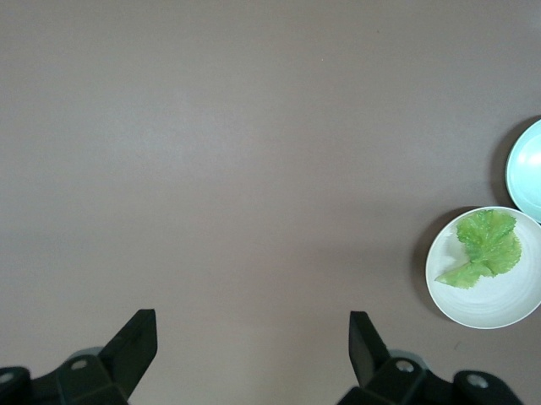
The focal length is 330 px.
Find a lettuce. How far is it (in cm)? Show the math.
Pixel: (485, 232)
Edges: (470, 287), (500, 211)
Size in the image = sqrt((500 - 470)**2 + (287 - 211)**2) = 82 px
Physical size ~ 14.8 cm
Depth = focal length * physical size / size in the image = 330 * 14.8 / 82 = 59.6 cm
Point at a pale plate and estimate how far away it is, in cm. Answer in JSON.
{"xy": [500, 299], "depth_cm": 60.1}
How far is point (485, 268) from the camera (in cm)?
59.0
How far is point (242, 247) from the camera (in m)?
0.617
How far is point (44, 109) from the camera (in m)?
0.599
